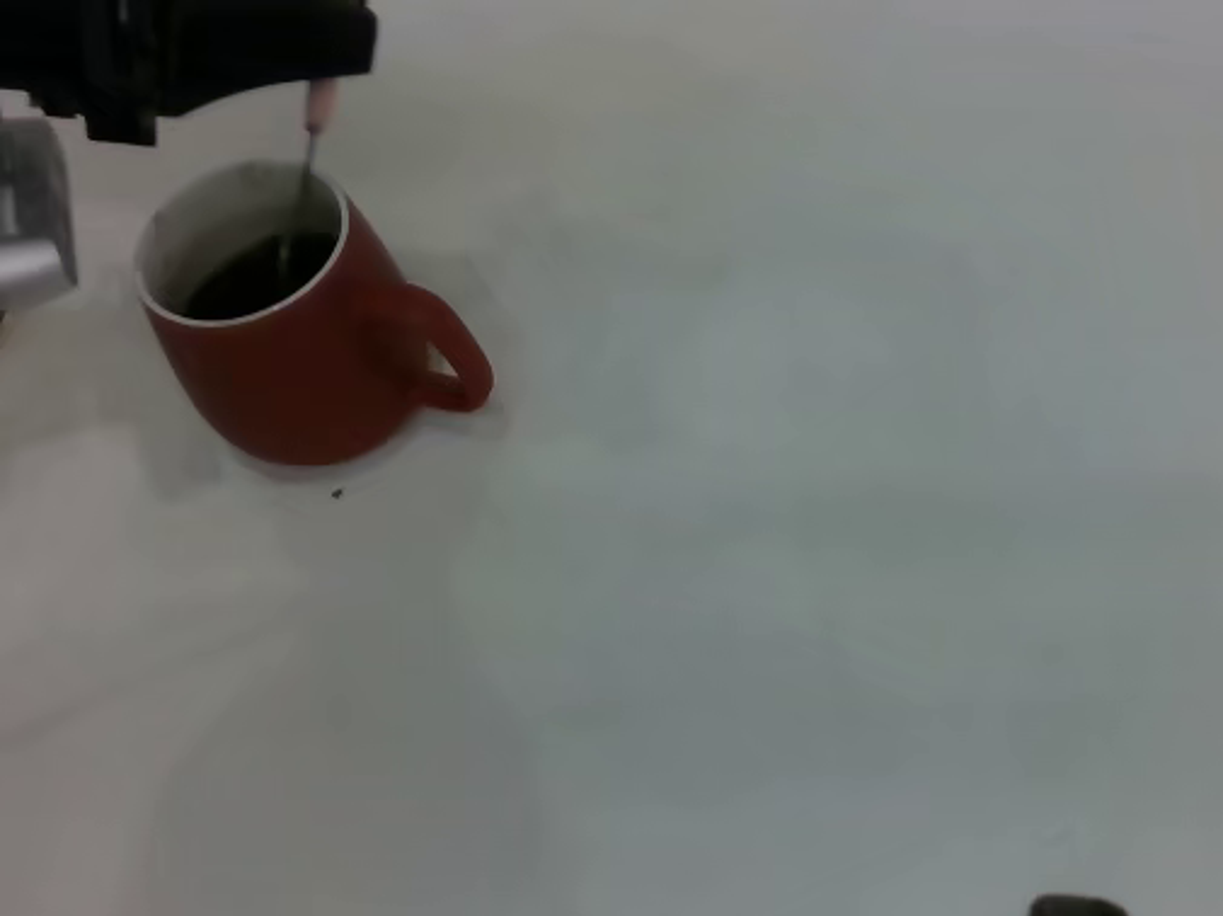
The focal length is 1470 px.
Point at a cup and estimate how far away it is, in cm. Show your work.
Location: (316, 376)
Opposite edges: (205, 415), (384, 248)
Size in pixels = √((384 - 205)² + (415 - 248)²) = 245 px
Real size ≈ 9.5 cm
Depth = focal length · real size / size in pixels = 1470 · 9.5 / 245 = 57.0 cm
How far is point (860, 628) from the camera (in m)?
0.536
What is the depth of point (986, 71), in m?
0.674
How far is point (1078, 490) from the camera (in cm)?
55.9
